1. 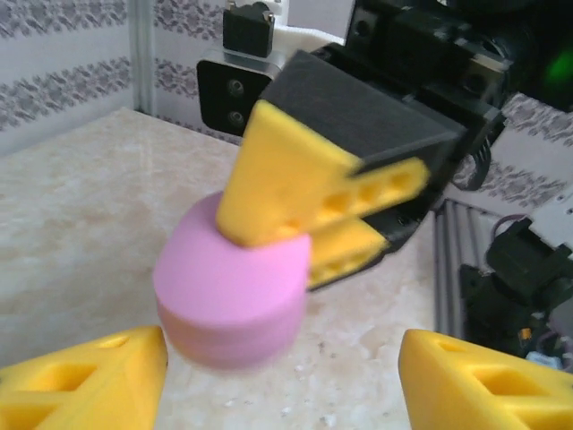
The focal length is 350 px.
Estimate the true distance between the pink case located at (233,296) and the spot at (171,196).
The pink case located at (233,296) and the spot at (171,196) sit about 0.514 m from each other.
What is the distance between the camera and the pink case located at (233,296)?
The depth of the pink case located at (233,296) is 0.086 m.
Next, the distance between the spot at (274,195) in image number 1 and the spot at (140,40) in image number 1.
The vector from the spot at (274,195) in image number 1 to the spot at (140,40) in image number 1 has a length of 0.830 m.
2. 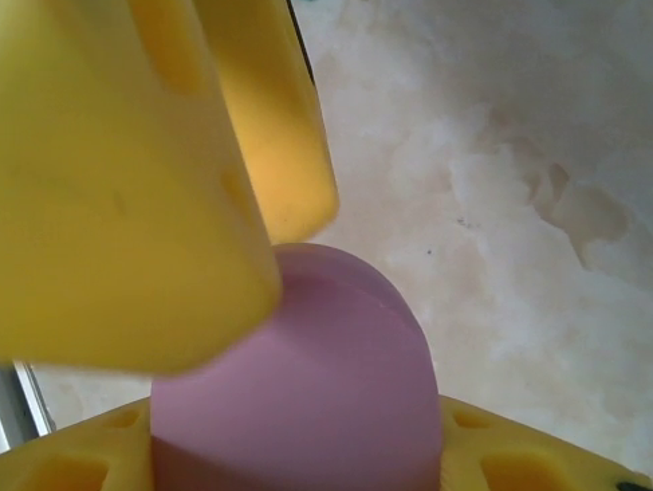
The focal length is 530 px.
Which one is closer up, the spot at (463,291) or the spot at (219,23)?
From the camera's viewpoint, the closer of the spot at (463,291) and the spot at (219,23) is the spot at (219,23).
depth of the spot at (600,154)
The camera is separated from the spot at (600,154) by 0.228 m.
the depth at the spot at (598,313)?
Measured from the camera, the spot at (598,313) is 0.221 m away.
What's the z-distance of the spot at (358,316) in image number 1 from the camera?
The camera sees the spot at (358,316) in image number 1 at a depth of 0.444 m.
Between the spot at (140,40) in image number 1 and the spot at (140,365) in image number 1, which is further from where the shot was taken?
Ranking the spot at (140,365) in image number 1 and the spot at (140,40) in image number 1 by depth, the farther comes out as the spot at (140,40) in image number 1.
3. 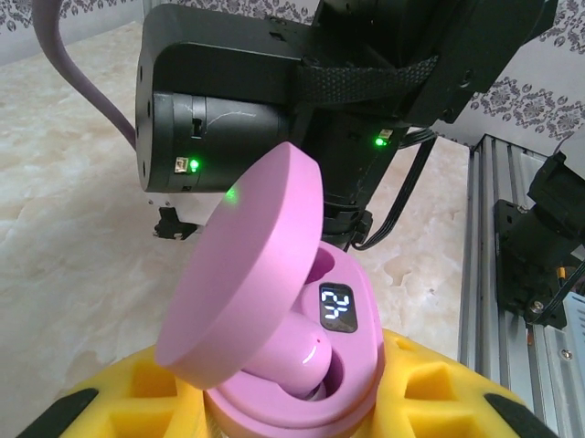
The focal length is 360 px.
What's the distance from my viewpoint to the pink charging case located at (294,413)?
The photo places the pink charging case located at (294,413) at a depth of 0.064 m.
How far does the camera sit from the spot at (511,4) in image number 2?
The spot at (511,4) in image number 2 sits 0.246 m from the camera.
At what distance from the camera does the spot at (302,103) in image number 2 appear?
Looking through the camera, the spot at (302,103) in image number 2 is about 0.100 m away.
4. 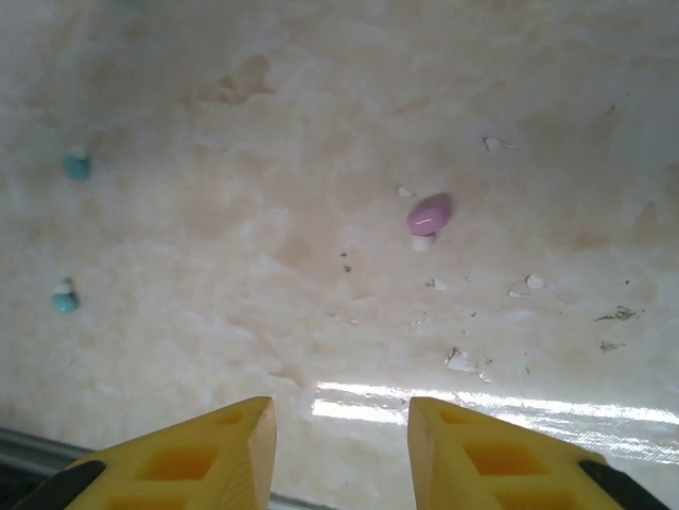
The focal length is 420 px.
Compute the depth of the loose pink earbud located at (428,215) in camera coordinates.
Relative to the camera, the loose pink earbud located at (428,215) sits at a depth of 0.214 m.
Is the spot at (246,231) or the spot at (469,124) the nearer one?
In this photo, of the spot at (246,231) and the spot at (469,124), the one closer to the camera is the spot at (469,124).
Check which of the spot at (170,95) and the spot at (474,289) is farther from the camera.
Given the spot at (170,95) and the spot at (474,289), the farther one from the lens is the spot at (170,95).
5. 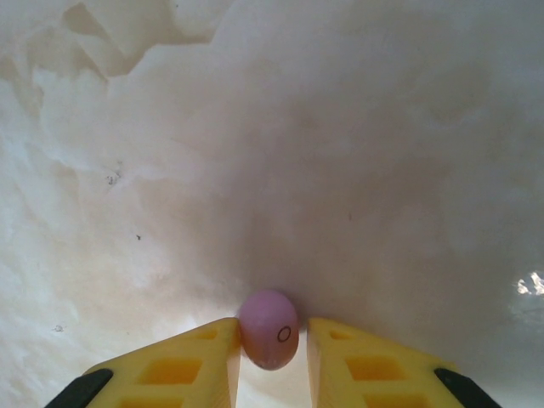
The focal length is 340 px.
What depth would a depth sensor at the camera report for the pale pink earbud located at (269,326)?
The scene depth at the pale pink earbud located at (269,326) is 0.086 m.
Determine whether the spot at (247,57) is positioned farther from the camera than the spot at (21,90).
No
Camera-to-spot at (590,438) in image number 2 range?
Looking through the camera, the spot at (590,438) in image number 2 is about 0.216 m away.
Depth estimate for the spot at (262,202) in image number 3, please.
The spot at (262,202) in image number 3 has a depth from the camera of 0.065 m.
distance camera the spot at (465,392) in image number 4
The distance from the camera to the spot at (465,392) in image number 4 is 0.226 m.
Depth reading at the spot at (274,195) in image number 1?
The photo places the spot at (274,195) in image number 1 at a depth of 0.093 m.
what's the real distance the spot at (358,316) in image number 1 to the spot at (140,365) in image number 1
Measured in 3D, the distance from the spot at (358,316) in image number 1 to the spot at (140,365) in image number 1 is 0.403 m.
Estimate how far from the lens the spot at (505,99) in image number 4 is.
The distance between the lens and the spot at (505,99) in image number 4 is 0.207 m.
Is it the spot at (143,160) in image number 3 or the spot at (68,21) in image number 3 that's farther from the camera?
When the spot at (143,160) in image number 3 and the spot at (68,21) in image number 3 are compared by camera distance, the farther is the spot at (68,21) in image number 3.
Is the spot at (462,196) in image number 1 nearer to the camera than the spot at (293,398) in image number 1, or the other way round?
Weighing the spot at (293,398) in image number 1 against the spot at (462,196) in image number 1 for camera distance, the nearer is the spot at (293,398) in image number 1.
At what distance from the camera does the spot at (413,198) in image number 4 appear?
The range from the camera to the spot at (413,198) in image number 4 is 0.230 m.
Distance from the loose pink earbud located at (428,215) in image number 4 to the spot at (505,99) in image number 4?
The loose pink earbud located at (428,215) in image number 4 lies at a distance from the spot at (505,99) in image number 4 of about 0.069 m.
